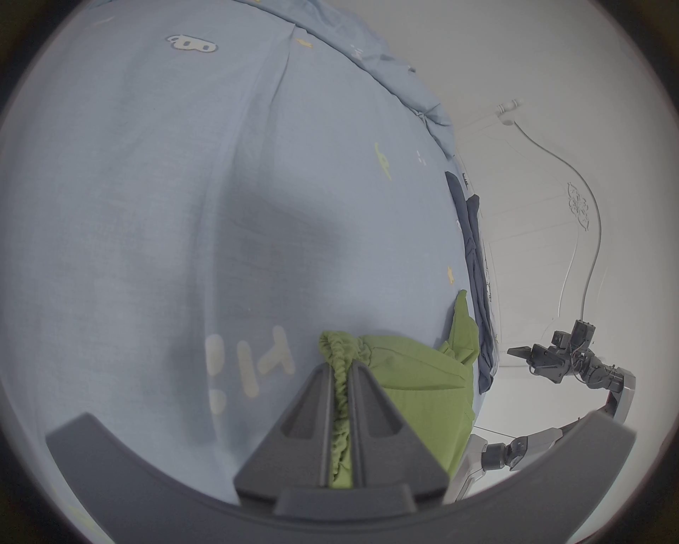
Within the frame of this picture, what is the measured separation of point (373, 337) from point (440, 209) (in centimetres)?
32.6

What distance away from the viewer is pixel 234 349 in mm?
68

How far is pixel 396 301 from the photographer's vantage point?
0.156 meters

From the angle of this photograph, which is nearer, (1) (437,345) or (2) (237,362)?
(2) (237,362)

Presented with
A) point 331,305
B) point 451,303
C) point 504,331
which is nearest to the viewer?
point 331,305

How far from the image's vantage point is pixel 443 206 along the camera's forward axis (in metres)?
0.351

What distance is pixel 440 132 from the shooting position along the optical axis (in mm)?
538

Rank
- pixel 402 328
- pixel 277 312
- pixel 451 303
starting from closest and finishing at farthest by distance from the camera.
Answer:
pixel 277 312
pixel 402 328
pixel 451 303

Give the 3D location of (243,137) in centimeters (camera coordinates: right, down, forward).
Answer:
(-5.8, -7.9, 8.5)

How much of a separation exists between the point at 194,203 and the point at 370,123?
23.8 cm

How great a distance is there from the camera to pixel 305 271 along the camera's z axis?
10.0 centimetres

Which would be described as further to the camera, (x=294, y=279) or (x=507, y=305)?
(x=507, y=305)

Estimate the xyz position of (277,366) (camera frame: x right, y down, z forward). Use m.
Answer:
(-0.030, 0.046, 0.079)

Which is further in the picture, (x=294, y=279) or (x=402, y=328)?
(x=402, y=328)

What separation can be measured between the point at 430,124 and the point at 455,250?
53.3 cm

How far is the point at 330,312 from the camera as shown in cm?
10.7

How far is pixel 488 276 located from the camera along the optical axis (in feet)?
2.390

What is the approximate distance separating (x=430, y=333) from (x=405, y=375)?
0.321ft

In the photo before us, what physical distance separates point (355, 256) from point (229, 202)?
0.087 m

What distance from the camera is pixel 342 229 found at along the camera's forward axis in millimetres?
127

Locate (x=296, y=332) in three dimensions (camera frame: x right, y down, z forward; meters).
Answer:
(-0.023, 0.031, 0.090)

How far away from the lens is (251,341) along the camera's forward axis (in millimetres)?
74

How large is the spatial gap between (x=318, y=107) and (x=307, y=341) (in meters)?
0.198
